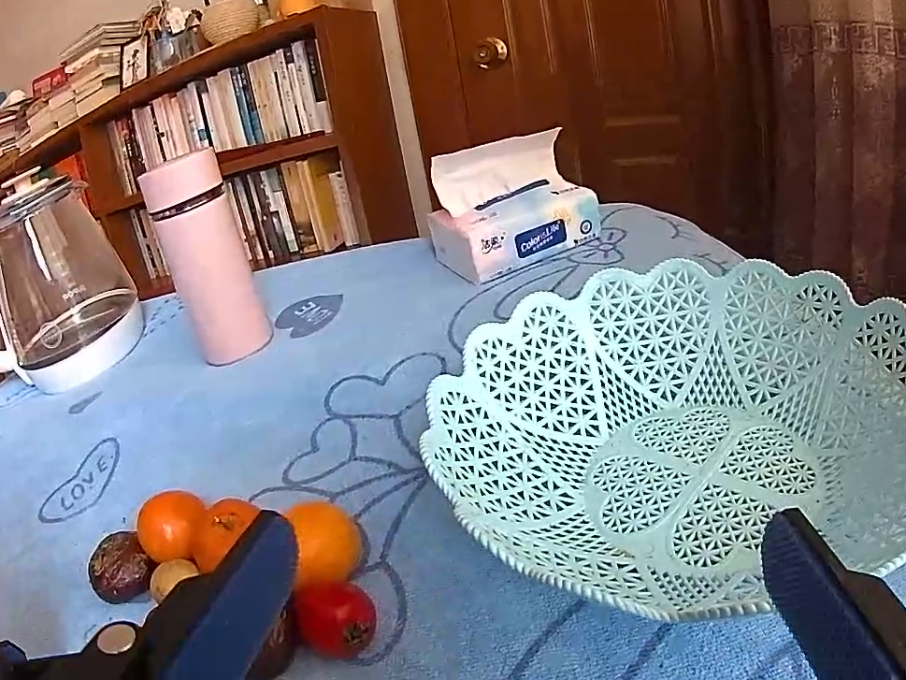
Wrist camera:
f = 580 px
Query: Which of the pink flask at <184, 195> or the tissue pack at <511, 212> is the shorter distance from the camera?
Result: pink flask
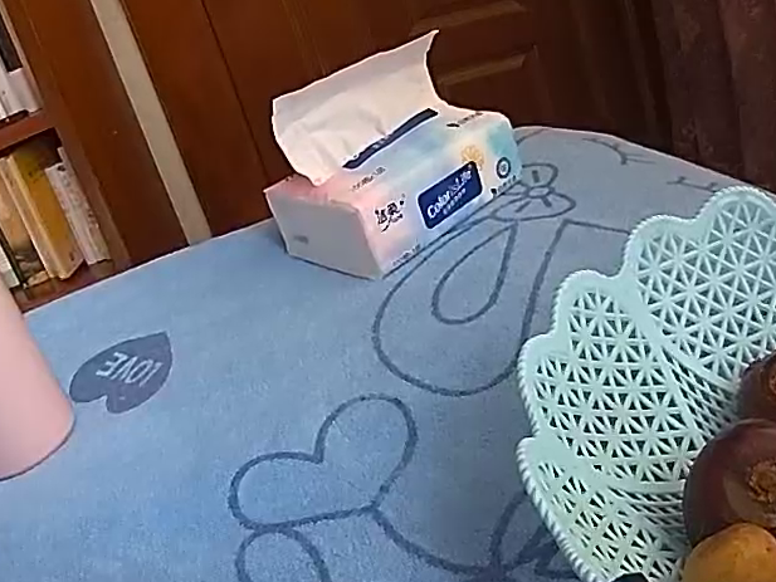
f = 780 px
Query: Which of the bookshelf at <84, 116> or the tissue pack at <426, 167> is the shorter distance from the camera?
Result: tissue pack
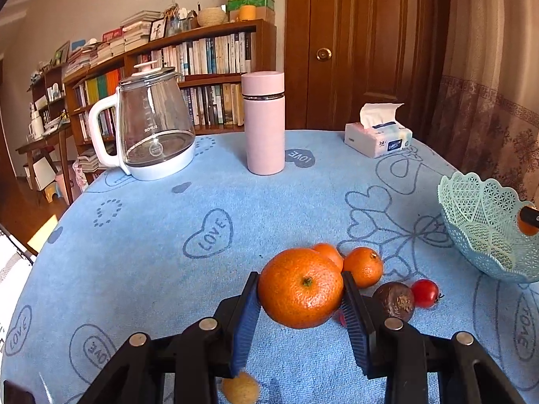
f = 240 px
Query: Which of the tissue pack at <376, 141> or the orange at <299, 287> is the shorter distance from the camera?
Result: orange
